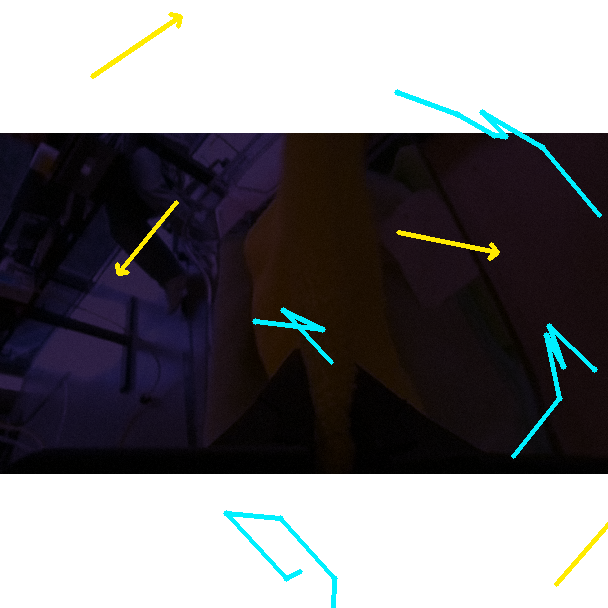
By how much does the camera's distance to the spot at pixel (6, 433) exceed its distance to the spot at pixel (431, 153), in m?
3.2 metres
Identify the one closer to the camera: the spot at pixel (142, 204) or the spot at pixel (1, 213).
the spot at pixel (142, 204)
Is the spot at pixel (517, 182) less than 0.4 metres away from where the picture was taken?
yes
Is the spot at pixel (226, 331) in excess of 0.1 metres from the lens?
yes
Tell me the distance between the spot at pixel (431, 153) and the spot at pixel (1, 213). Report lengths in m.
3.6 metres
